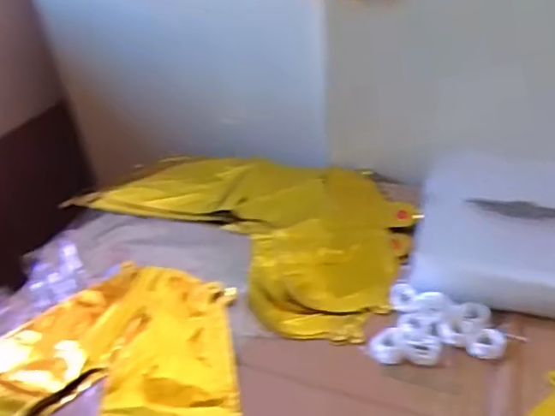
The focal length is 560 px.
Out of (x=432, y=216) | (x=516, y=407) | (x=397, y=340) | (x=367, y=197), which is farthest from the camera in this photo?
(x=367, y=197)

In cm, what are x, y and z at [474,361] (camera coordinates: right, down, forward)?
(16.4, 12.9, 46.8)

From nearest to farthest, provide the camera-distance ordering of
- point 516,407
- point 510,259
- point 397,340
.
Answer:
point 516,407, point 397,340, point 510,259

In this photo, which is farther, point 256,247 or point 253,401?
point 256,247

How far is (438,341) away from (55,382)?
37.2 centimetres

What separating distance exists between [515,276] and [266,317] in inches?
9.26

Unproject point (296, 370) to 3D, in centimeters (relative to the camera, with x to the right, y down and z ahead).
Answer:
(1.6, 13.7, 47.4)

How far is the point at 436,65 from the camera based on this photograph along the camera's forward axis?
2.495 ft

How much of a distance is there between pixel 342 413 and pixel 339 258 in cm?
18.5

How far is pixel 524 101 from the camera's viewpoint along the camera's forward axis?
73.7cm

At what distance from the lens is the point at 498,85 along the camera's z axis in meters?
0.747

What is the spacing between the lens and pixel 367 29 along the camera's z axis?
0.753 m

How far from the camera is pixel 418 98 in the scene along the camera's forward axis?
0.766 metres

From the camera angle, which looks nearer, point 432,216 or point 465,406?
point 465,406

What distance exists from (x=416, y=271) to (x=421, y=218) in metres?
0.096

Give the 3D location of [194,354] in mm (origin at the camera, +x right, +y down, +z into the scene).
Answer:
(-73, 130, 495)

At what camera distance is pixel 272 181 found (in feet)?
2.329

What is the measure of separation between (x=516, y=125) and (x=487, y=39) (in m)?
0.120

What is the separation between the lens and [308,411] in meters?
0.442

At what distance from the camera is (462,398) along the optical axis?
44.2 cm

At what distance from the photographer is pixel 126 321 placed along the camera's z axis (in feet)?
1.774

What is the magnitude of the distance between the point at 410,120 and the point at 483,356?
0.389 metres

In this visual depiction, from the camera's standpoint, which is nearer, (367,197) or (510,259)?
(510,259)
